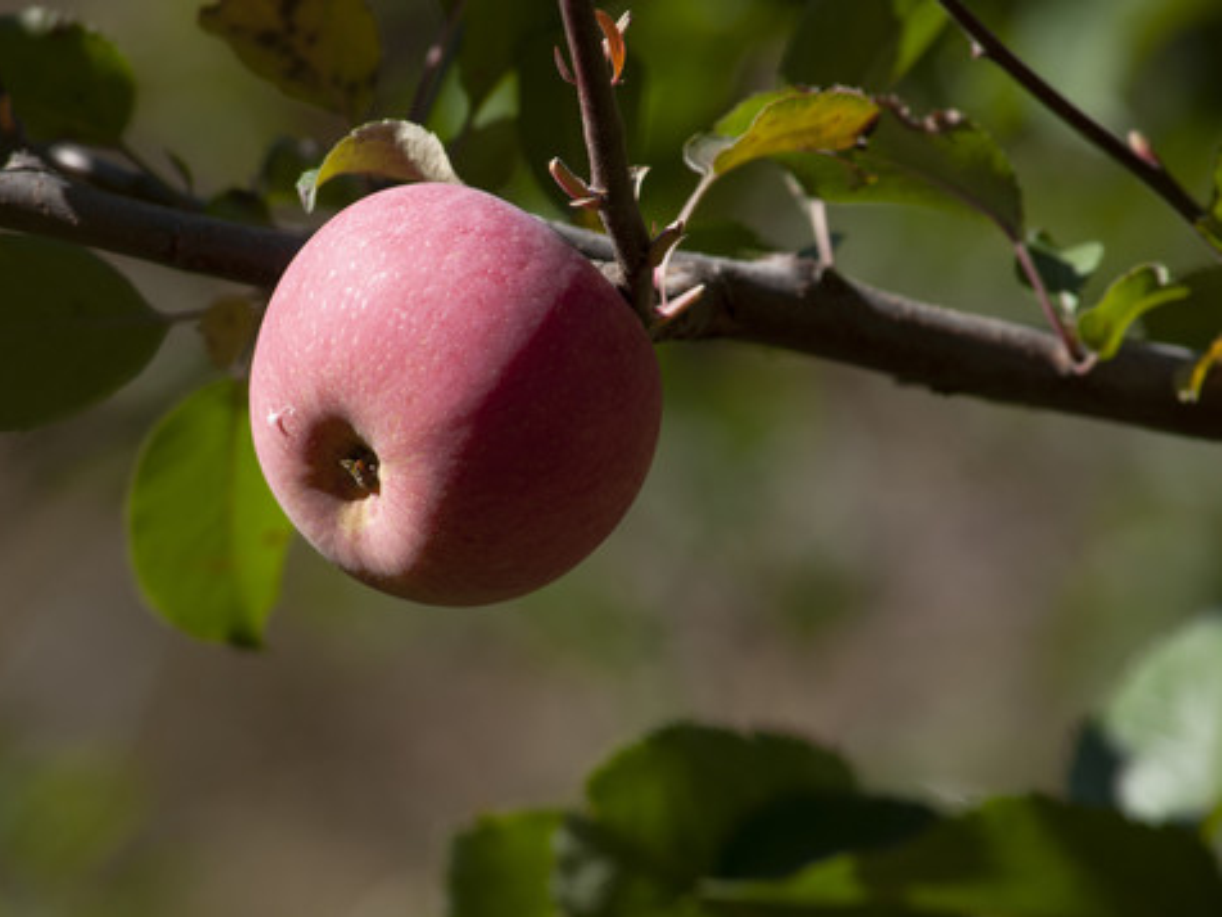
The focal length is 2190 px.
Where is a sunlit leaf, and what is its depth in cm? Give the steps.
Location: (206, 520)
Endpoints: (196, 394), (219, 640)
Span in pixels = sqrt((219 - 196)^2 + (640 - 394)^2) = 247 px
Physical span ≈ 5.3 cm
Distance = focal length * physical span / span in pixels = 2190 * 5.3 / 247 = 47.0 cm
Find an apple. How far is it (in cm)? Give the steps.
Location: (453, 399)
Endpoints: (335, 219), (566, 568)
Span in pixels = sqrt((566 - 335)^2 + (568 - 219)^2) = 419 px
Physical span ≈ 6.6 cm
Distance = focal length * physical span / span in pixels = 2190 * 6.6 / 419 = 34.5 cm
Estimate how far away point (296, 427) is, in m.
0.358
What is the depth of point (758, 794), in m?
0.423
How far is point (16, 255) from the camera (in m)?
0.406
